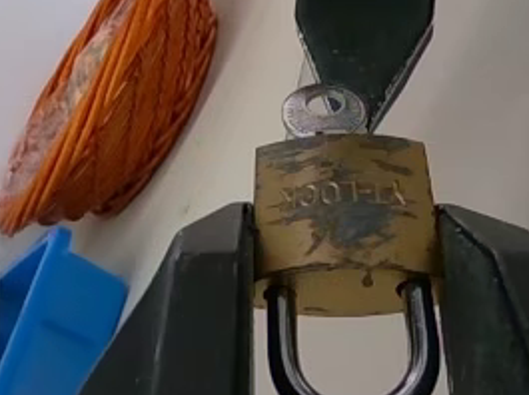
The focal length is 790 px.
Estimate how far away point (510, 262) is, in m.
0.077
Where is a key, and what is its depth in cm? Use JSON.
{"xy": [320, 108], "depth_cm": 11.3}
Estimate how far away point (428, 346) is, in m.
0.088
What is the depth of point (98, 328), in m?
0.454
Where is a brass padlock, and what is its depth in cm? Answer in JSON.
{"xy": [346, 224], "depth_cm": 9.3}
